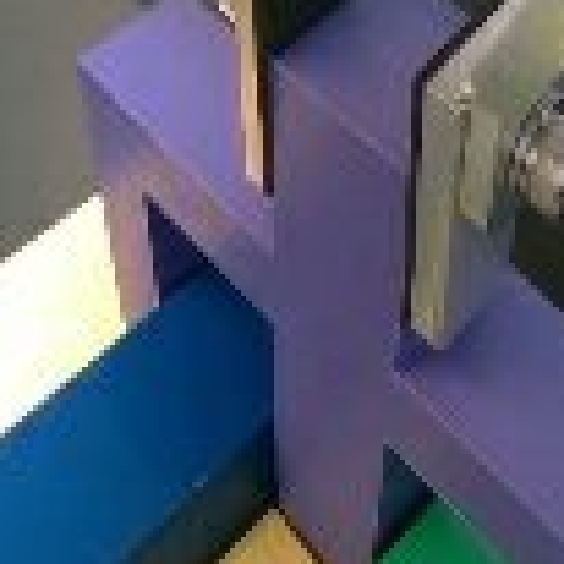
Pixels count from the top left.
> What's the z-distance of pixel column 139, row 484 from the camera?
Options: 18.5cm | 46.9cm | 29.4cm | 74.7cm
18.5cm
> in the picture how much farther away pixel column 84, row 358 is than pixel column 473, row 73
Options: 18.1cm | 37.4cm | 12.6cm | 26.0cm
12.6cm
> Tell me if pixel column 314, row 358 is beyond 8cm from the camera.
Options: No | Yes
Yes
